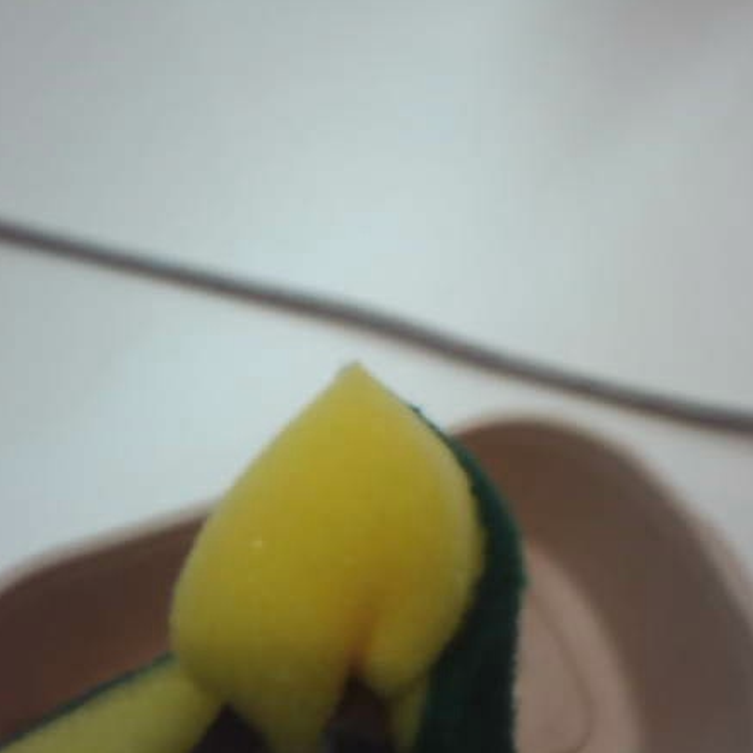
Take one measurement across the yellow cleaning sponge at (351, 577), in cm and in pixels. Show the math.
Physical size ≈ 4.2 cm
Edges: (227, 702), (461, 468)
Apparent size = √((461 − 227)² + (702 − 468)²) = 331 px
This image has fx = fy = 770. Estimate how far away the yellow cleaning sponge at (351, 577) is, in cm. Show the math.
Distance from the camera = focal length × physical size / apparent size = 770 × 4.2 / 331 = 9.8 cm
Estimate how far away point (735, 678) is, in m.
0.19
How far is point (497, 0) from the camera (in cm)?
39.6
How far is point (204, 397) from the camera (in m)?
0.26
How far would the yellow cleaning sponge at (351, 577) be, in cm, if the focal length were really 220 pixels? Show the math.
Distance from the camera = focal length × physical size / apparent size = 220 × 4.2 / 331 = 2.8 cm
